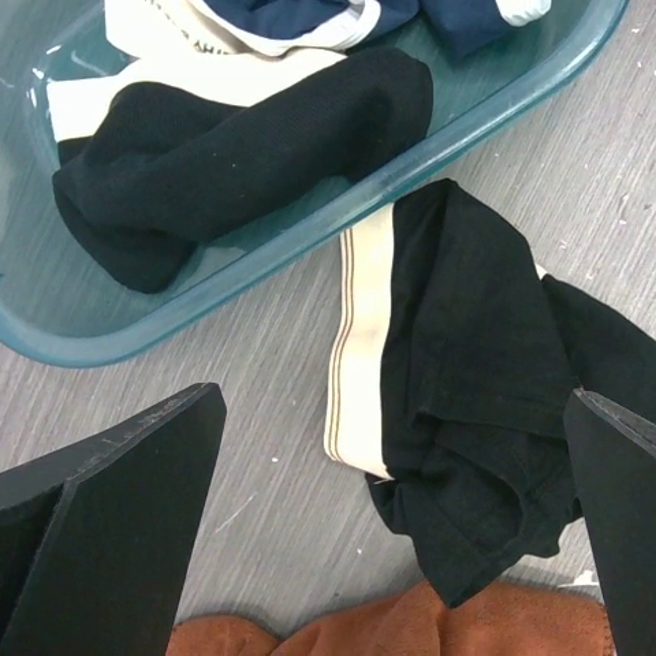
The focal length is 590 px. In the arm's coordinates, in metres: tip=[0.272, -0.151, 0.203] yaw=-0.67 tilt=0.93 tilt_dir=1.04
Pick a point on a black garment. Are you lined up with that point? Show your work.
Black garment: pixel (189, 164)
Spot straight below the gripper: (444, 381)
Offset right in the image ≈ -0.113 m
Offset up in the image ≈ 0.099 m
Image right, in the arm's axes = (cos(yaw), sin(yaw)) = (cos(-0.67), sin(-0.67)) = (0.784, -0.621)
Image up, in the arm's axes = (-sin(yaw), cos(yaw)) = (0.621, 0.784)
Move = offset right × image right + offset up × image up = -0.113 × (0.784, -0.621) + 0.099 × (0.621, 0.784) = (-0.027, 0.148) m
Target = tip + move = (0.272, -0.151) + (-0.027, 0.148) = (0.245, -0.003) m
Distance to move = √((-0.027)² + 0.148²) = 0.150 m
Lined up (within 0.02 m)? 0.150 ≥ 0.02, so no
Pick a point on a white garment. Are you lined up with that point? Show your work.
White garment: pixel (233, 81)
Spot straight below the gripper: (444, 381)
Offset right in the image ≈ -0.107 m
Offset up in the image ≈ 0.153 m
Image right, in the arm's axes = (cos(yaw), sin(yaw)) = (cos(-0.67), sin(-0.67)) = (0.784, -0.621)
Image up, in the arm's axes = (-sin(yaw), cos(yaw)) = (0.621, 0.784)
Move = offset right × image right + offset up × image up = -0.107 × (0.784, -0.621) + 0.153 × (0.621, 0.784) = (0.011, 0.186) m
Target = tip + move = (0.272, -0.151) + (0.011, 0.186) = (0.283, 0.035) m
Distance to move = √(0.011² + 0.186²) = 0.186 m
Lined up (within 0.02 m)? 0.186 ≥ 0.02, so no
